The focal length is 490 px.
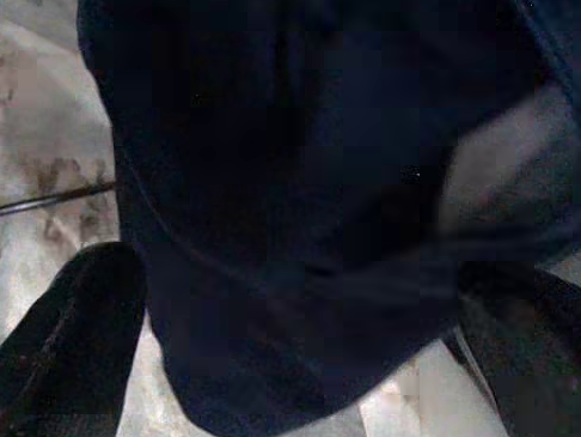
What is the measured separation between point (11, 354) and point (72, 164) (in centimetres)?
86.3

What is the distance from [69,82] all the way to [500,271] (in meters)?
1.010

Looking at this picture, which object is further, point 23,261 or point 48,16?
point 48,16

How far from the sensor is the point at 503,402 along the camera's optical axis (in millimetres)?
86

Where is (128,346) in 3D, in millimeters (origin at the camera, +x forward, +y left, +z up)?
(88, 30, -24)

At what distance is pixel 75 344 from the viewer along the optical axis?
65 millimetres

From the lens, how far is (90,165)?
85.3 centimetres

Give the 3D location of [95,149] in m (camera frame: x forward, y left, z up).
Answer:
(0.878, 0.360, 0.127)

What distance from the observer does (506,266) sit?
0.305 ft

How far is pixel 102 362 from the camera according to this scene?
7.3 cm

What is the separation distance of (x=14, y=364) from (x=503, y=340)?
0.078 metres

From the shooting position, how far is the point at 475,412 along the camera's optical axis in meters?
0.888

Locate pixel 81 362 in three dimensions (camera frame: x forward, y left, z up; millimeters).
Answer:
(65, 29, -20)

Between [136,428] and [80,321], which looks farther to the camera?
[136,428]

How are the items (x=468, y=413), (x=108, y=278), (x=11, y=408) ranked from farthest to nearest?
(x=468, y=413)
(x=108, y=278)
(x=11, y=408)

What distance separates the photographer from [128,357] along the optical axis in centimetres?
8.9

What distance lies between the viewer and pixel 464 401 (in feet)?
2.926

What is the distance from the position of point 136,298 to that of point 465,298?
66mm

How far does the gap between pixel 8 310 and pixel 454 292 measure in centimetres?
73.2

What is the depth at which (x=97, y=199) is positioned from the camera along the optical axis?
82.3 cm

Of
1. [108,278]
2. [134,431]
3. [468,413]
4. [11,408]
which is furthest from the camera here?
[468,413]

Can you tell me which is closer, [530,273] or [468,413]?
[530,273]
